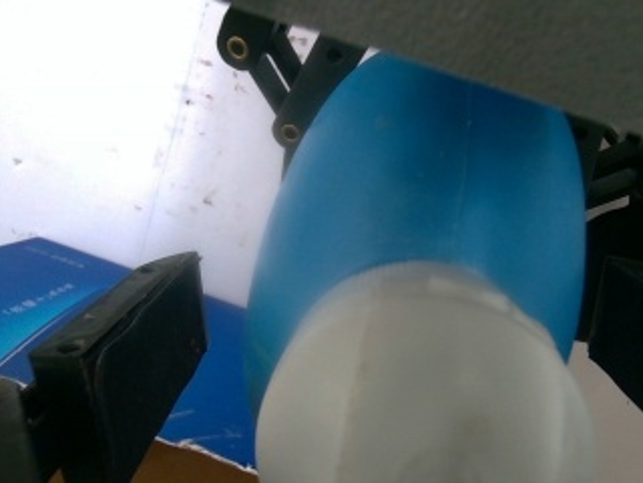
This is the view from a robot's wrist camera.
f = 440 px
<question>Is the separation between pixel (x=346, y=174) and the camera under 0.03 metres? Return a boolean.</question>
<answer>False</answer>
<question>Which is more close to camera, the white cap @ (x=429, y=403) or pixel (x=23, y=77)?</question>
<answer>white cap @ (x=429, y=403)</answer>
<question>For this image, determine the depth of pixel (x=83, y=325). Answer in metres. Leave out the unit.</question>
<answer>0.074</answer>
<question>Order pixel (x=441, y=174) and pixel (x=224, y=89) by distance to the camera: which is closest?</question>
<answer>pixel (x=441, y=174)</answer>
<question>depth from camera for pixel (x=595, y=427)
Answer in metres. Leave out the unit.</question>
<answer>0.364</answer>
<question>Report the point-to-point distance between the white cap @ (x=429, y=403) and pixel (x=23, y=77). Answer in metres. Leave out the unit.</question>
<answer>0.408</answer>
<question>From the viewpoint of this shot, is pixel (x=127, y=41) under 0.8 metres away? Return a boolean.</question>
<answer>True</answer>
<question>What's the distance between pixel (x=441, y=174) and pixel (x=346, y=174) in metres? Leave out the unit.</question>
<answer>0.016</answer>
